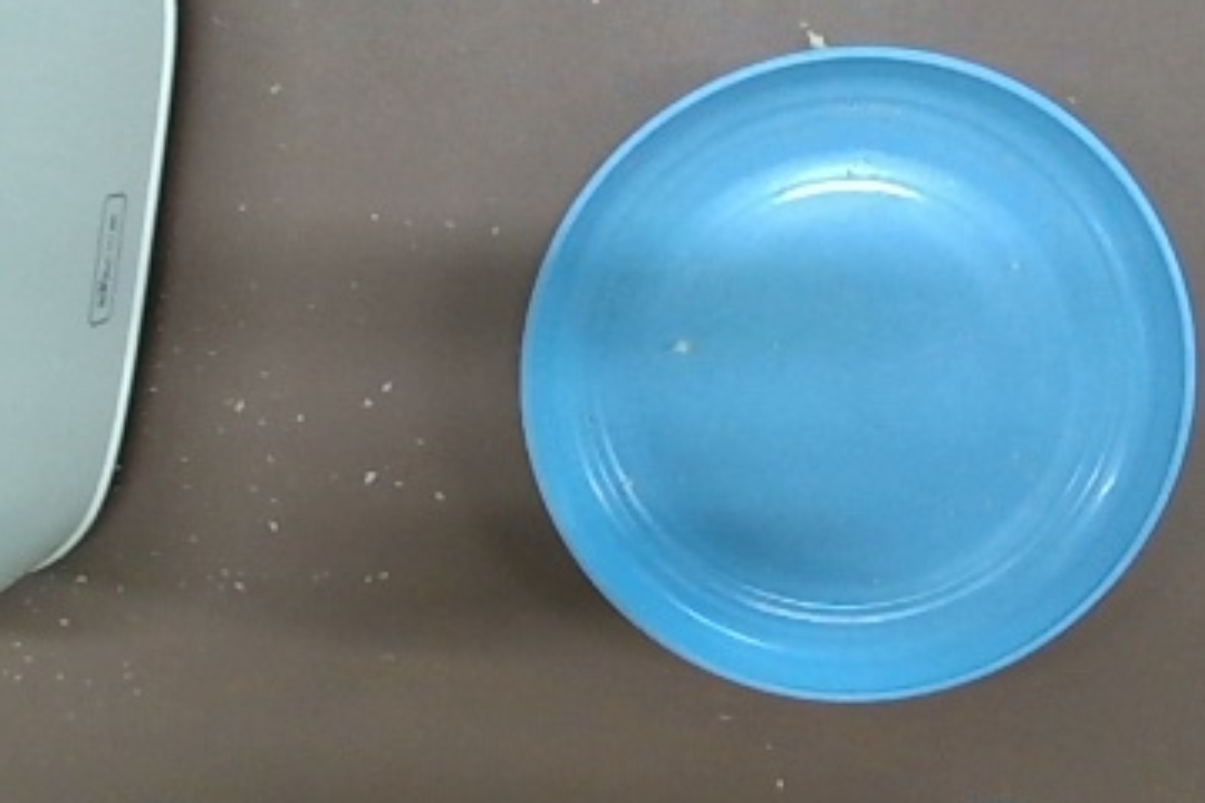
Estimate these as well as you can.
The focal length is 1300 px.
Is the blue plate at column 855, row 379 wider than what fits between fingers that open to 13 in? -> No.
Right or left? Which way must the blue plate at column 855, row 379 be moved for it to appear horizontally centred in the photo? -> Left.
